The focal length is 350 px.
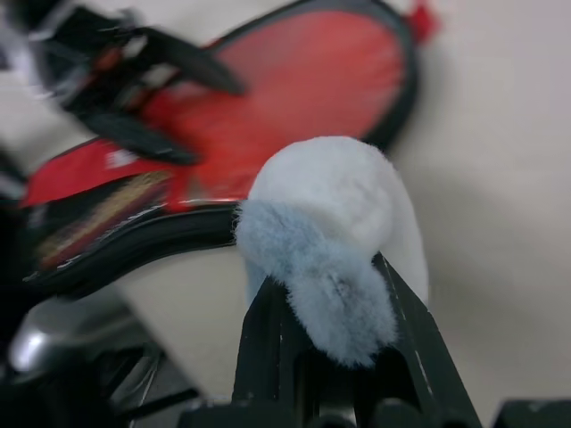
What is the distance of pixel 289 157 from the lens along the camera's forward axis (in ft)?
0.29

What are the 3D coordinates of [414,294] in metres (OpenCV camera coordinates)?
(0.026, 0.016, 0.068)

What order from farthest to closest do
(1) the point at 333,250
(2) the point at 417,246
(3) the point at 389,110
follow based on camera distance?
(3) the point at 389,110, (2) the point at 417,246, (1) the point at 333,250

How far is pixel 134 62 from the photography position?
0.21 meters

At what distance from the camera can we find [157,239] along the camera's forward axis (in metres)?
0.20

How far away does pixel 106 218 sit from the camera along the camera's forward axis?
8.33 inches

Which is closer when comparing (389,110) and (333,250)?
(333,250)

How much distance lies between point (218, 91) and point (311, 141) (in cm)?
15.1

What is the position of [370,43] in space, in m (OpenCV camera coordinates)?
(0.053, -0.102, 0.209)

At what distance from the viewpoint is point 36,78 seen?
201 millimetres

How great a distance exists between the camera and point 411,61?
0.19 meters

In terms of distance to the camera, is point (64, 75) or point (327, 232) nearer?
point (327, 232)

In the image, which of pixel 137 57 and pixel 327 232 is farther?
pixel 137 57

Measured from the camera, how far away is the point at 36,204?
0.794 feet

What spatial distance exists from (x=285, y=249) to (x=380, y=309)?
20mm

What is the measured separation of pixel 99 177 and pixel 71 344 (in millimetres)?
248

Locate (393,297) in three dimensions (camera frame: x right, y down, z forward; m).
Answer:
(0.021, 0.016, 0.066)

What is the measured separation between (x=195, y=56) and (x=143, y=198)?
91 mm

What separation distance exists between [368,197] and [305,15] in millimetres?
204

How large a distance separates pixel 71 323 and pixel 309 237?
16.03 inches

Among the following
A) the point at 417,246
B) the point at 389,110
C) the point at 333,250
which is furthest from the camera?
the point at 389,110

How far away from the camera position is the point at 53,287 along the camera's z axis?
213 mm

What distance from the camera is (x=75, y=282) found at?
21.3 cm
